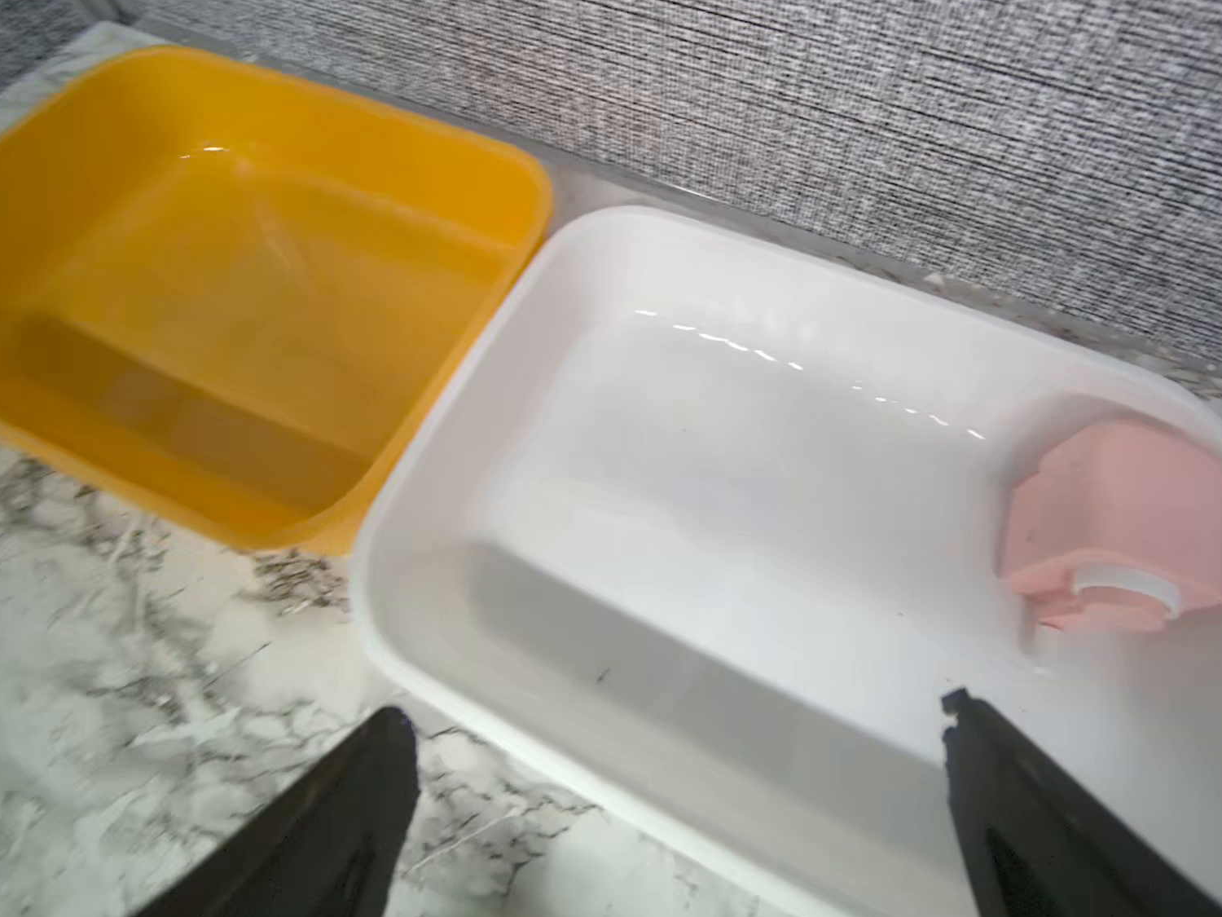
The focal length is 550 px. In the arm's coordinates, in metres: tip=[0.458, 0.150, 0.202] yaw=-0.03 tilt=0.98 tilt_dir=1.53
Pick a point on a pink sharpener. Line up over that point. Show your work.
Pink sharpener: pixel (1114, 535)
Spot straight below the gripper: (677, 756)
Gap right in the image ~ 0.174 m
Gap up in the image ~ 0.072 m
Image right, in the arm's axes = (cos(yaw), sin(yaw)) = (cos(-0.03), sin(-0.03)) = (1.000, -0.030)
Image up, in the arm's axes = (-sin(yaw), cos(yaw)) = (0.030, 1.000)
Move = gap right * image right + gap up * image up = 0.174 * (1.000, -0.030) + 0.072 * (0.030, 1.000) = (0.176, 0.067) m
New position = tip + move = (0.458, 0.150) + (0.176, 0.067) = (0.634, 0.217) m
Length of the move = sqrt(0.176**2 + 0.067**2) = 0.188 m
Lined up before the move (within 0.02 m)? 0.188 >= 0.02, so no
